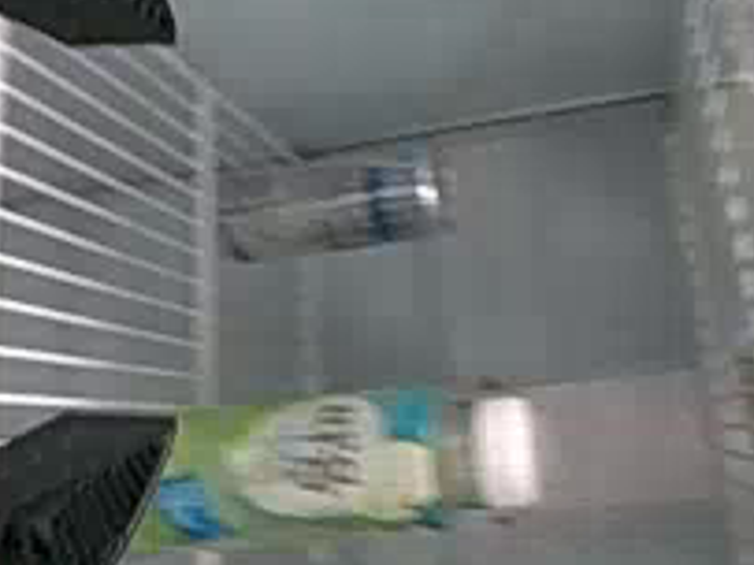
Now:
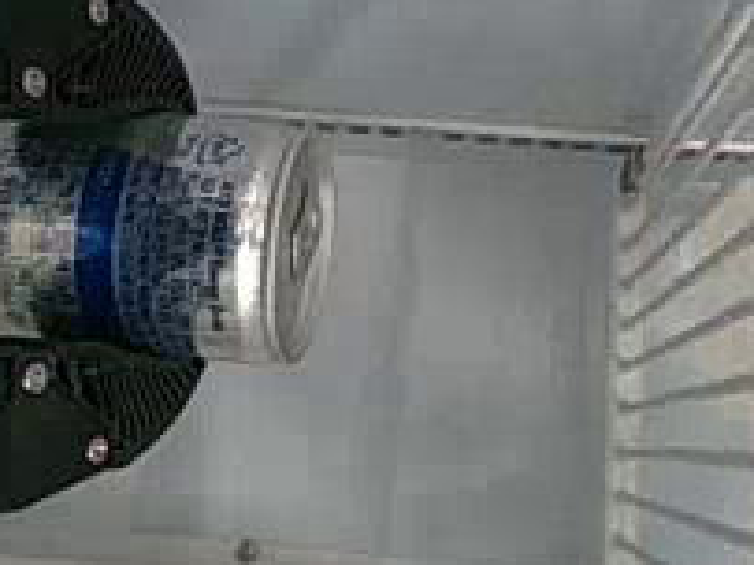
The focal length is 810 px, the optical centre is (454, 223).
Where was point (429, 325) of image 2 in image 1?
[567, 229]
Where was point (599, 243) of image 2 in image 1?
[661, 157]
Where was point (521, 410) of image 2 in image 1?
[634, 267]
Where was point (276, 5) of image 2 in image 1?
[452, 64]
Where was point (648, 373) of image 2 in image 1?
[703, 224]
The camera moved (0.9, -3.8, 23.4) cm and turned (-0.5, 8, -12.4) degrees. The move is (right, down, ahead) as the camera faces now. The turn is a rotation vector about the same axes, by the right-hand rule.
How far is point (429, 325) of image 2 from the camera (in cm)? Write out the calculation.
In image 1: (567, 229)
Lens distortion: small
With the camera's turn undone = (567, 229) rotated by (0.5, -8, 12.4) degrees = (451, 234)
Shift in y = 234 - 325 = -91 px
Pixels from centre = 234 - 223 = 11 px
Depth = (focal length × move down - pixels from centre × move ahead) / shift = (810 × (-3.8) - 11 × 23.4) / (-91) = (-3078 - 257.4) / (-91) = -3335.4 / (-91) = 36.7 cm
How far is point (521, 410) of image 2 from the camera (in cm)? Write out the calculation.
In image 1: (634, 267)
Lens distortion: small
With the camera's turn undone = (634, 267) rotated by (0.5, -8, 12.4) degrees = (506, 284)
Shift in y = 284 - 410 = -126 px
Pixels from centre = 284 - 223 = 61 px
Depth = (focal length × move down - pixels from centre × move ahead) / shift = (810 × (-3.8) - 61 × 23.4) / (-126) = (-3078 - 1427.4) / (-126) = -4505.4 / (-126) = 35.8 cm
